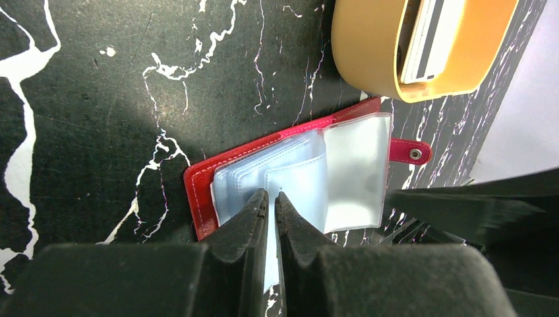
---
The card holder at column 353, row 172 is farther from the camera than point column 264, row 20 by 8 cm.
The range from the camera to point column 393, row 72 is 13 cm.
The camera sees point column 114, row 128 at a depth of 10 cm.
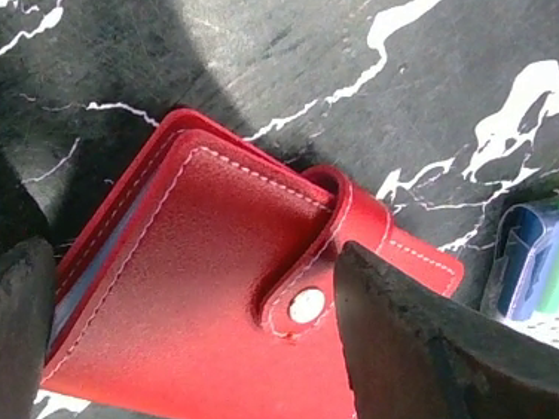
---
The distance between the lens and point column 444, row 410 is 9 cm.
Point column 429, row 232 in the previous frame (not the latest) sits 46 cm from the camera.
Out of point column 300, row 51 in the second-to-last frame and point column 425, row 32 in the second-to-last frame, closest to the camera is point column 300, row 51 in the second-to-last frame.
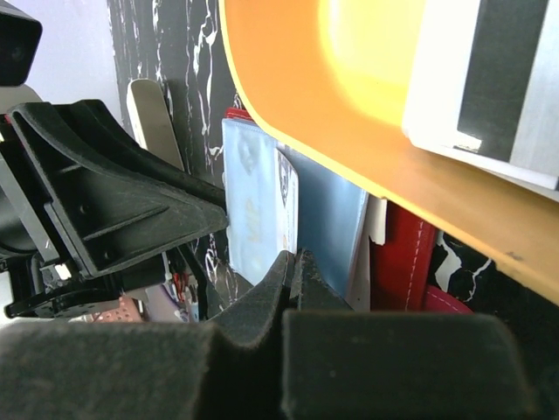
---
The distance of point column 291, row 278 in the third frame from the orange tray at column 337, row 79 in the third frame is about 7 cm.
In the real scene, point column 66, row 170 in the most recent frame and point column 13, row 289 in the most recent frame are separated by 22 cm, point to point.
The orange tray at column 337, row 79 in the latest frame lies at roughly 13 cm from the camera.
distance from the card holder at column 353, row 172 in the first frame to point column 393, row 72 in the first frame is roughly 9 cm
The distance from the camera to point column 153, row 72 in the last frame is 39 cm.
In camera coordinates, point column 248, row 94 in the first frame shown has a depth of 14 cm.
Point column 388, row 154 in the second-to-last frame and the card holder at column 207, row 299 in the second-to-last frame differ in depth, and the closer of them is the card holder at column 207, row 299 in the second-to-last frame.
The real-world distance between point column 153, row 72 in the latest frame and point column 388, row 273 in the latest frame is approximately 34 cm.
